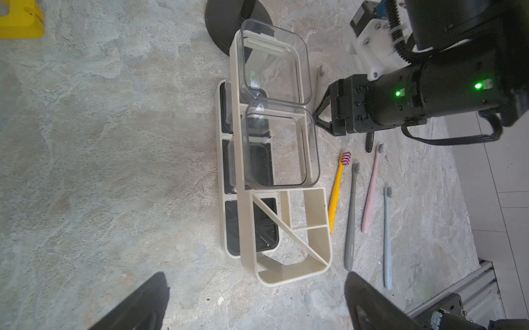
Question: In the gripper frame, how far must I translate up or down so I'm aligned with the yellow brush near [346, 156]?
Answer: Down by 1.6 in.

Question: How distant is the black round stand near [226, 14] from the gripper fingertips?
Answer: 13.0 in.

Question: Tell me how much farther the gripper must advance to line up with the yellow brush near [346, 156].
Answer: 10.0 in.

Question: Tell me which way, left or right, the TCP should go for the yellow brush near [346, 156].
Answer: Right.

